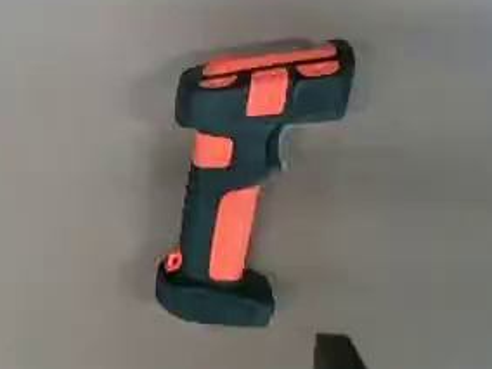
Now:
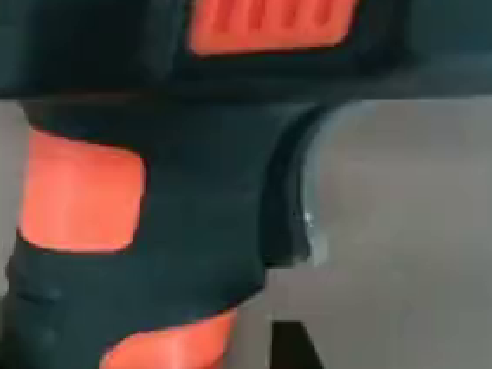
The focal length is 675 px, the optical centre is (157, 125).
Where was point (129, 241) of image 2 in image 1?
[228, 163]
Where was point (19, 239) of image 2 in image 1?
[192, 165]
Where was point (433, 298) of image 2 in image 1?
[332, 187]
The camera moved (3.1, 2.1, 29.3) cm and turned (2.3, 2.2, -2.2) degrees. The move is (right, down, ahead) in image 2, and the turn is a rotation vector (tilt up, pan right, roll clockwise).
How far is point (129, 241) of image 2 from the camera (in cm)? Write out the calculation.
Same point in image 1: (228, 163)
Lens distortion: small
Corrected for the turn = (228, 163) rotated by (-2.3, -2.2, 2.2) degrees = (200, 192)
Shift in x = 200 − 129 = 71 px
Pixels from centre = 200 − 157 = 43 px
Depth = (focal length × move right − pixels from centre × move ahead) / shift = (675 × 3.1 − 43 × 29.3) / 71 = (2092.5 − 1259.9) / 71 = 832.6 / 71 = 11.7 cm
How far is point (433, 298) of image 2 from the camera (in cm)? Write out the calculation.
Same point in image 1: (332, 187)
Lens distortion: small
Corrected for the turn = (332, 187) rotated by (-2.3, -2.2, 2.2) degrees = (302, 220)
Shift in x = 302 − 433 = -131 px
Pixels from centre = 302 − 157 = 145 px
Depth = (focal length × move right − pixels from centre × move ahead) / shift = (675 × 3.1 − 145 × 29.3) / (-131) = (2092.5 − 4248.5) / (-131) = -2156 / (-131) = 16.5 cm
